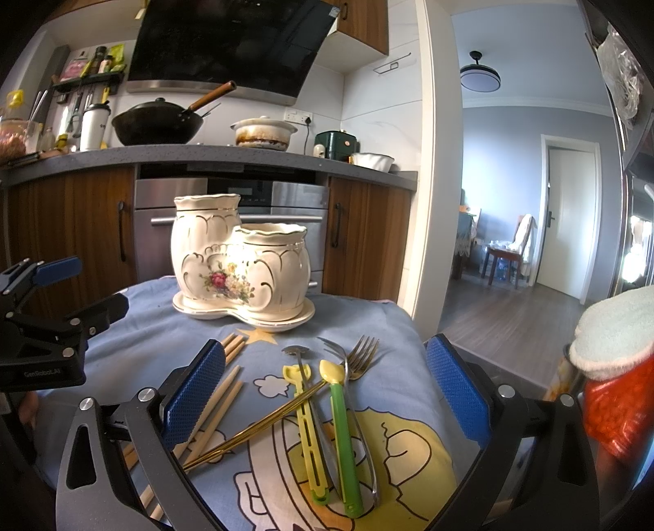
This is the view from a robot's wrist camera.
How far apart, point to point, are the point at (345, 404) and the holder at (241, 256)?
172 mm
How far apart, point to point, are the table at (143, 338) and the point at (454, 327)?
1605 mm
How far apart, point to point, are the point at (270, 433) and the point at (276, 83)?
1384 mm
How far apart, point to point, are the point at (343, 59) and the point at (194, 324)?
1557 mm
How far is the table at (143, 338) from where the picture was taken?
219 mm
Less than 620 mm from the camera: is that where the holder at (241, 256) is?
Yes
Checking: how far is the point at (345, 404) from my camera right now?
168 mm
depth from camera for the point at (454, 327)
1431 mm
